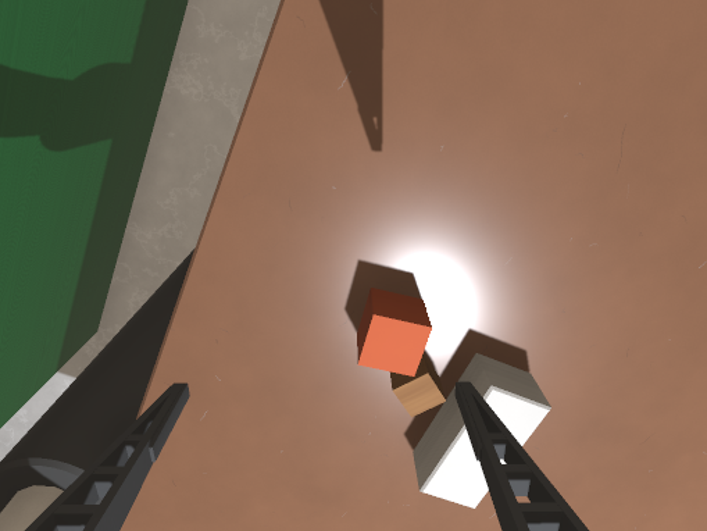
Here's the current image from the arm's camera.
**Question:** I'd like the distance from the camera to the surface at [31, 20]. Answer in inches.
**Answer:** 20.0 inches from the camera.

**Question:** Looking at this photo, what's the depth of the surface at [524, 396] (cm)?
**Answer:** The camera is 24.2 centimetres from the surface at [524, 396].

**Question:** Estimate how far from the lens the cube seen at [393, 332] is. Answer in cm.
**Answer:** Somewhere near 22.6 centimetres.

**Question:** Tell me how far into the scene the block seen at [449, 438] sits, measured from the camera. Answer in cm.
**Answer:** Roughly 25.8 centimetres from the viewpoint.

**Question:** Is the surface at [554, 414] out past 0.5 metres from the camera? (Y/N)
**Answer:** N

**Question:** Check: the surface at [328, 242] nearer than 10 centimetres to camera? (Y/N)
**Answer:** N

